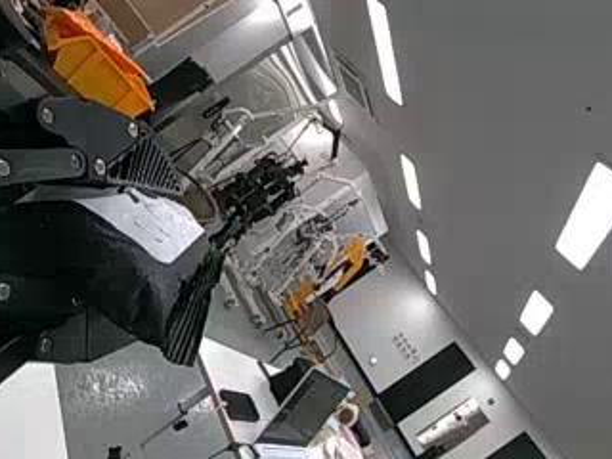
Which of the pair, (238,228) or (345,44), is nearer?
(238,228)

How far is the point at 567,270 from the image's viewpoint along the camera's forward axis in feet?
11.60

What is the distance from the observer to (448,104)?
3.61m

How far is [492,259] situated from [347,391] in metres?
4.24

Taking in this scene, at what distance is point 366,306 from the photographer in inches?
326.70

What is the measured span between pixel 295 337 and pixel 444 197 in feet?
8.30

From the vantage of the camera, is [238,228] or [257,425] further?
[238,228]

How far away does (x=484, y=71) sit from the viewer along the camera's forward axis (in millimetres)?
2845

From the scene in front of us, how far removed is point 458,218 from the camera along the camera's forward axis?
5147 mm

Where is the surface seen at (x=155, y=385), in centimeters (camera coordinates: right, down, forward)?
(-80.8, 84.1, 225.1)

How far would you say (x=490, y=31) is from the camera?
2.54m

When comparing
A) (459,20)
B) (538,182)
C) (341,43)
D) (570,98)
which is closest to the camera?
(570,98)

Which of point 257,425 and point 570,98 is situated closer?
point 257,425

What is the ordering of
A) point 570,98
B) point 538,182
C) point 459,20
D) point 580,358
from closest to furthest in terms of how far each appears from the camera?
point 570,98 < point 459,20 < point 538,182 < point 580,358

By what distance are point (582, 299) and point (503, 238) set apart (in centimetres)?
94.9

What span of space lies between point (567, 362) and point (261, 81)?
497.0 centimetres

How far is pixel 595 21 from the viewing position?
185.9 cm

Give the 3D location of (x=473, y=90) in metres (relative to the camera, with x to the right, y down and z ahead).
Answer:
(1.277, -1.059, 3.123)

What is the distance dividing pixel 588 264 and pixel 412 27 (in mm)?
2363

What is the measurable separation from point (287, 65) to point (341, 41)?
2.346 feet

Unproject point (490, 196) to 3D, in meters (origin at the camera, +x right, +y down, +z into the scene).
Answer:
(1.792, -0.325, 3.980)

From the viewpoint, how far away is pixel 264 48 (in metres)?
5.00

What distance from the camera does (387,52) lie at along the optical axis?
4035 millimetres
